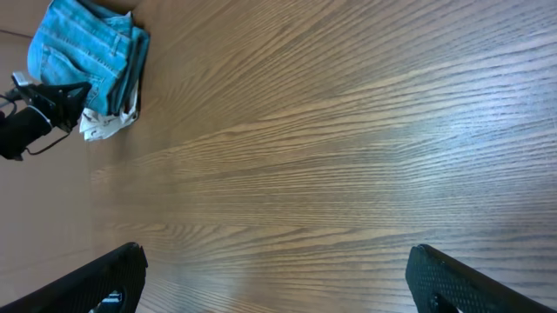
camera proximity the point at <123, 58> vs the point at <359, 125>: The point at <359, 125>
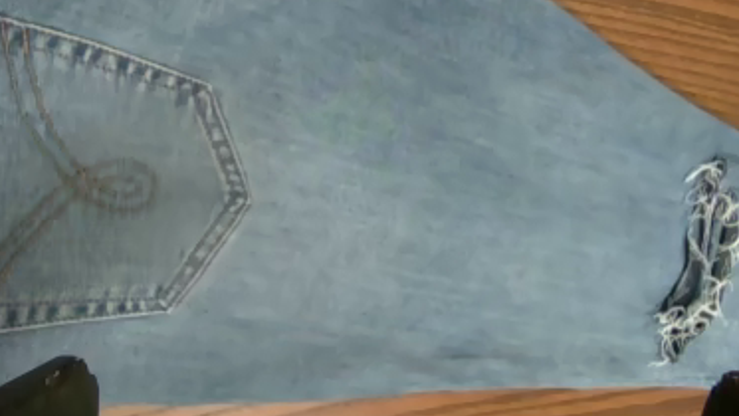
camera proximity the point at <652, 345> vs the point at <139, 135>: The point at <139, 135>
